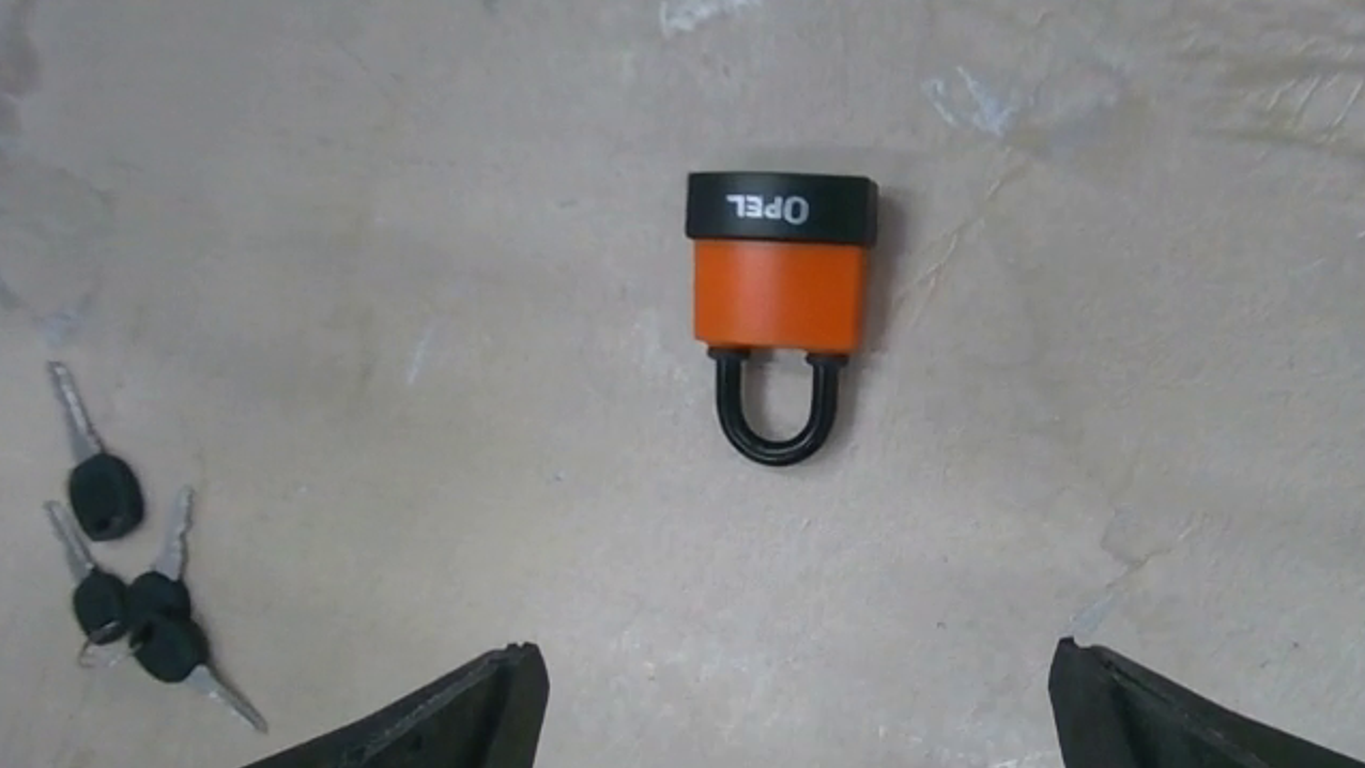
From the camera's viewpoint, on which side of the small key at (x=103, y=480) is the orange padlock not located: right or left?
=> Left.
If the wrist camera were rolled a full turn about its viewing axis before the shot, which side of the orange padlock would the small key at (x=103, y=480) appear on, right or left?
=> Left.
